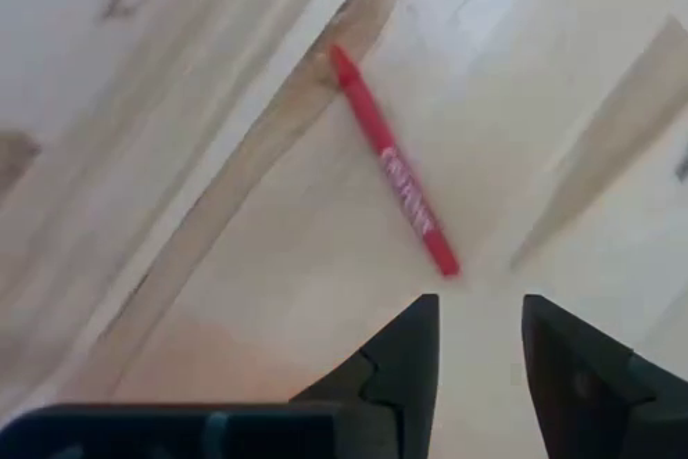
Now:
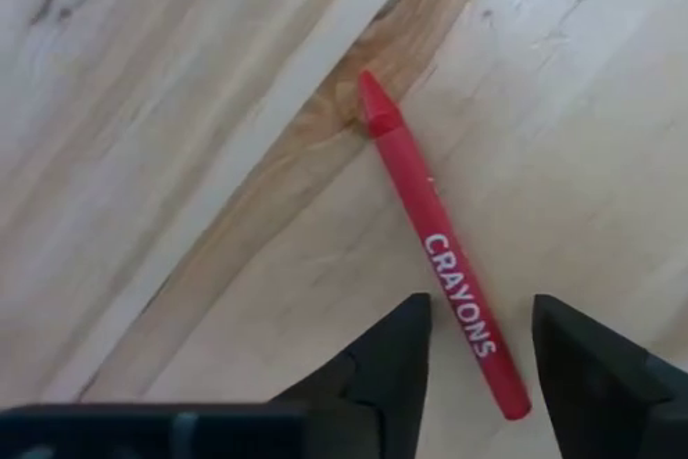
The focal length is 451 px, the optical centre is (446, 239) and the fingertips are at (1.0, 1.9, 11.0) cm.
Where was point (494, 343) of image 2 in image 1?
[430, 223]
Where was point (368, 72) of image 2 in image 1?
[337, 45]
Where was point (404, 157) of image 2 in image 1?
[364, 100]
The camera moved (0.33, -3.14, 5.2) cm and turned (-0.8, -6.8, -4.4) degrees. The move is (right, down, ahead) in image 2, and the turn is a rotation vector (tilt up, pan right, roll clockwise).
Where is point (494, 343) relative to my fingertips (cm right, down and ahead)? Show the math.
Match in image 1: (430, 223)
Lens distortion: small
Corrected for the turn = (430, 223) rotated by (0.8, 6.8, 4.4) degrees = (485, 218)
Disparity in y = 218 - 343 = -125 px
Pixels from centre = 218 - 239 = -21 px
Depth = (focal length * move down - pixels from centre * move ahead) / disparity = (451 * (-3.14) - (-21) * 5.2) / (-125) = (-1416.14 - (-109.2)) / (-125) = -1306.94 / (-125) = 10.5 cm
Right of the camera = (x - centre x) * depth / focal length = (494 - 446) * 10.5 / 451 = 1.1 cm
Down from the camera = (y - centre y) * depth / focal length = (343 - 239) * 10.5 / 451 = 2.4 cm
Offset = (right, down, depth) - fingertips = (1.1, 2.4, 10.5) - (1.0, 1.9, 11.0) = (0.1, 0.5, -0.5) cm
Would closing now pinch that exact spot? yes
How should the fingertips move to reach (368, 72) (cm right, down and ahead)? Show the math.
Match in image 1: (337, 45)
Lens distortion: small
Corrected for the turn = (337, 45) rotated by (0.8, 6.8, 4.4) degrees = (407, 36)
Disparity in x = 407 - 368 = 39 px
Pixels from centre = 407 - 446 = -39 px
Depth = (focal length * move right - pixels from centre * move ahead) / disparity = (451 * 0.33 - (-39) * 5.2) / 39 = (148.83 - (-202.8)) / 39 = 351.63 / 39 = 9.0 cm
Right of the camera = (x - centre x) * depth / focal length = (368 - 446) * 9.0 / 451 = -1.6 cm
Down from the camera = (y - centre y) * depth / focal length = (72 - 239) * 9.0 / 451 = -3.3 cm
Offset = (right, down, depth) - fingertips = (-1.6, -3.3, 9.0) - (1.0, 1.9, 11.0) = (-2.6, -5.2, -2.0) cm
Would closing now pinch that exact spot? no
